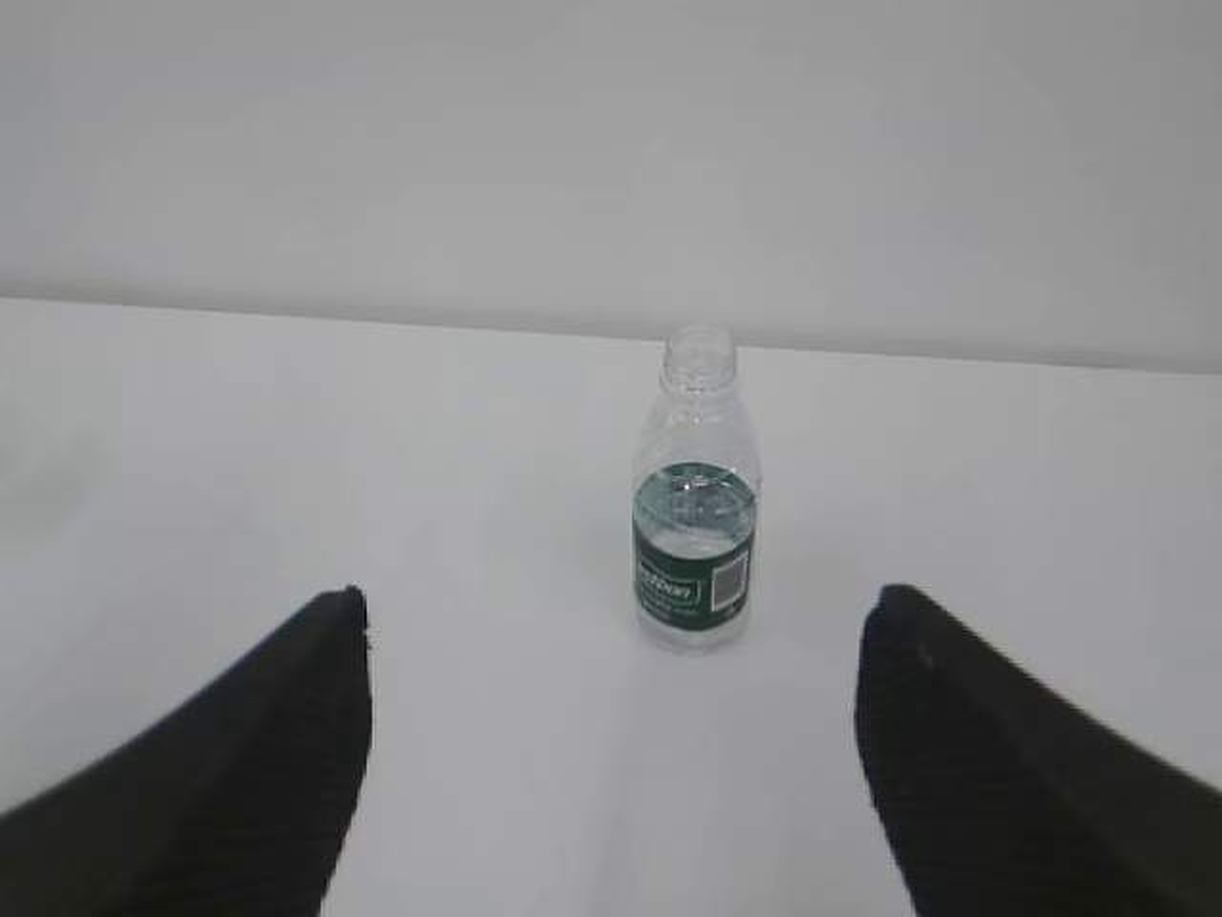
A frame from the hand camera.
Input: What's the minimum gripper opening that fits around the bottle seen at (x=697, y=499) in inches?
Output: ~2.2 inches
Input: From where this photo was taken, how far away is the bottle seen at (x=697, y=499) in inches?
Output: ~15.6 inches
